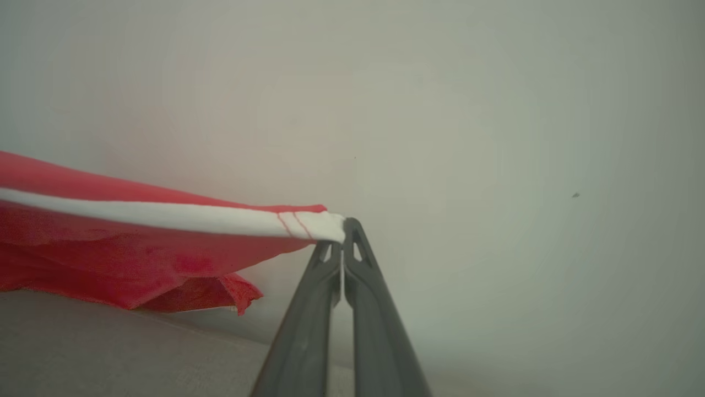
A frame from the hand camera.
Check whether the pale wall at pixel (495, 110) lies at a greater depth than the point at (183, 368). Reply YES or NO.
YES
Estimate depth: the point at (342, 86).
0.246 metres
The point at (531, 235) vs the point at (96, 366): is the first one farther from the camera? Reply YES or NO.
YES
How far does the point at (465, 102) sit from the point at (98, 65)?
0.361 metres
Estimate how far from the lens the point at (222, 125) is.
0.276 metres
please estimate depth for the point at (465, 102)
0.242 metres
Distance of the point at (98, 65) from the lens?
0.257 metres
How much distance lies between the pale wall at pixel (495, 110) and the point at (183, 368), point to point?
0.341 metres
